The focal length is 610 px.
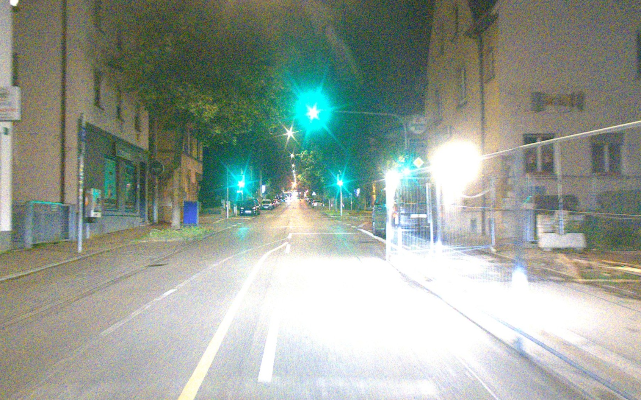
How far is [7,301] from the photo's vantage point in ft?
32.5

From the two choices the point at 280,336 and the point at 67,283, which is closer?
the point at 280,336

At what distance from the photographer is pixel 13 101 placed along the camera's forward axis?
15.2m

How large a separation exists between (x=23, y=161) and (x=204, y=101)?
683 centimetres

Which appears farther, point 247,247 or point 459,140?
point 459,140

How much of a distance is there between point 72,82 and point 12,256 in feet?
26.6

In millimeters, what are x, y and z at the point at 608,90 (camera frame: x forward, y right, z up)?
(21180, 9914, 3595)

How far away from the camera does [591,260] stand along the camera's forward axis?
13.5 meters

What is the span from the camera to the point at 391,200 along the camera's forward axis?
15.0 meters

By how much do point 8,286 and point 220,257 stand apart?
6097mm

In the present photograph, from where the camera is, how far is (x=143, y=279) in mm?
12345

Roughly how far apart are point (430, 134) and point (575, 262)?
1998 cm

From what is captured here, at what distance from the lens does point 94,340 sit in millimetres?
6872

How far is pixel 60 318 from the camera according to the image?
27.5 feet

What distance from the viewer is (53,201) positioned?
72.4ft

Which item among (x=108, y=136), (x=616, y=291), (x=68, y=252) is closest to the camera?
(x=616, y=291)

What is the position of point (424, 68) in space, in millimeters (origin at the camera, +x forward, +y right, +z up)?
(32582, 5516, 6682)

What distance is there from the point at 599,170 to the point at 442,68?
8.99 meters

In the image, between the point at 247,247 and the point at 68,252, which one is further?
the point at 247,247

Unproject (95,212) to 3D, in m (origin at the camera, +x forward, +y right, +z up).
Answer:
(22.45, -8.30, -0.45)

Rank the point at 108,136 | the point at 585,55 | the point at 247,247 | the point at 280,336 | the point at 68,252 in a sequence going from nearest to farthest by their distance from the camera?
the point at 280,336 → the point at 68,252 → the point at 247,247 → the point at 585,55 → the point at 108,136

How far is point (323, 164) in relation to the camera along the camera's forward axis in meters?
58.1

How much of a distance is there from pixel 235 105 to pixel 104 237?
735cm
